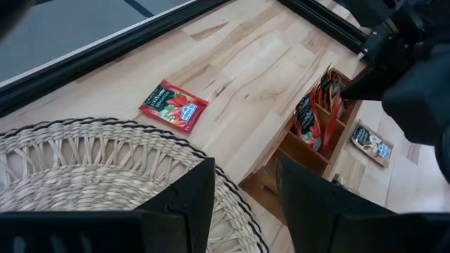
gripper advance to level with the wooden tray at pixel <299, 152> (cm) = 17.8
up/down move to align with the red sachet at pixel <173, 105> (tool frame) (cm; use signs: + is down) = +2.2
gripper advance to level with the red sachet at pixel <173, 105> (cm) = 21.0
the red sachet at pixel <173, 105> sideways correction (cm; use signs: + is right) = -8.4
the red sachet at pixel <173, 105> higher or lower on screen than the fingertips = higher
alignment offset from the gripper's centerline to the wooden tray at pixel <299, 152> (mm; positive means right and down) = +86, +77
